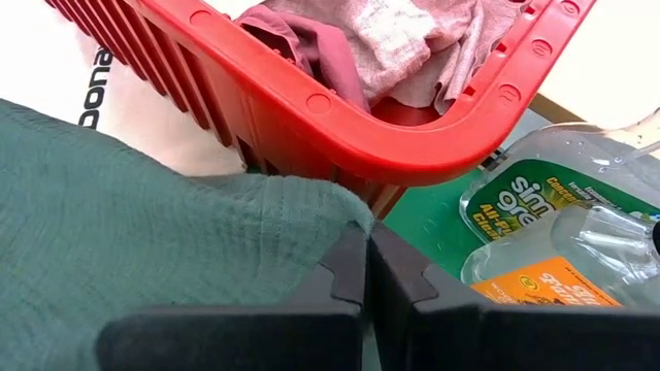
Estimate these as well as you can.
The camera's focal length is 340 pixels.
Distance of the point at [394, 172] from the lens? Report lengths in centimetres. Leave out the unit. 12.4
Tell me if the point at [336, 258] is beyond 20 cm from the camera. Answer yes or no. no
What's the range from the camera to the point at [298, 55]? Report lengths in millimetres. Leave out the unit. 273
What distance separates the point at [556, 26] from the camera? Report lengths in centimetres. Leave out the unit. 15.3
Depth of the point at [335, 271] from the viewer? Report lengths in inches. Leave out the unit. 2.8
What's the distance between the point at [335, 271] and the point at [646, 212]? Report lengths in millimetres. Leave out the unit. 223
